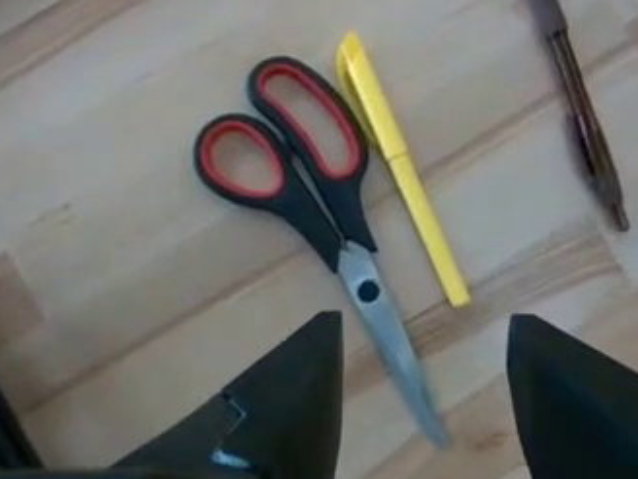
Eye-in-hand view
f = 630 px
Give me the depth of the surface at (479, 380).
It's 29 cm away.

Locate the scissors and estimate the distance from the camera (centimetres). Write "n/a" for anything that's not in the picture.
(308, 205), 29 cm

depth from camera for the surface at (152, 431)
The surface at (152, 431) sits about 30 cm away.

